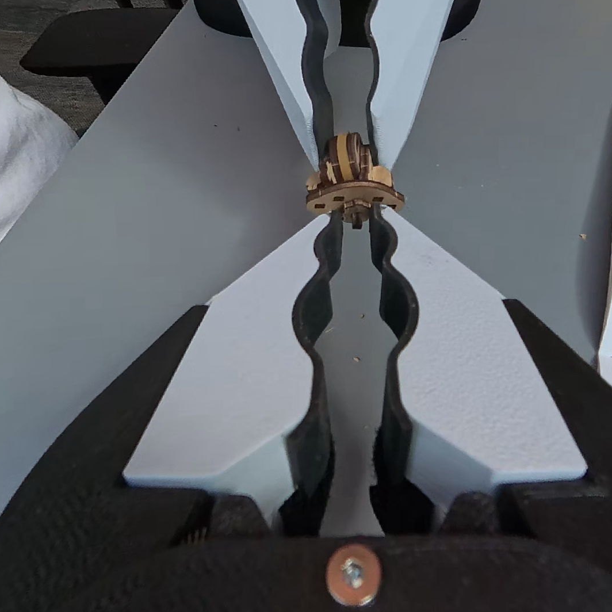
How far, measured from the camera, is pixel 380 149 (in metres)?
0.147

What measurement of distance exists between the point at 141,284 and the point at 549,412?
17.9 cm

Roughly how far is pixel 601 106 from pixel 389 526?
0.705 ft

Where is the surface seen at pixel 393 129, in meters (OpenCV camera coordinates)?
(0.029, -0.059, 0.143)

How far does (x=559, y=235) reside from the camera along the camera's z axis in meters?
0.181

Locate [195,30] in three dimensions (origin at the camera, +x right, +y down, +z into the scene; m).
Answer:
(-0.070, -0.180, 0.291)

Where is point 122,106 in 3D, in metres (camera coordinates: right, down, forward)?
(-0.103, -0.117, 0.268)

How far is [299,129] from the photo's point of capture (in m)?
0.155

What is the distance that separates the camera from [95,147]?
257 millimetres

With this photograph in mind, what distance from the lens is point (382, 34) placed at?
12.8cm

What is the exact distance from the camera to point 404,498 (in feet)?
0.507

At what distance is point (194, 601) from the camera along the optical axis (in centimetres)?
5.4

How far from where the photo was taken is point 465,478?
0.067 meters

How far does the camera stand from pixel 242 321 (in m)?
0.094
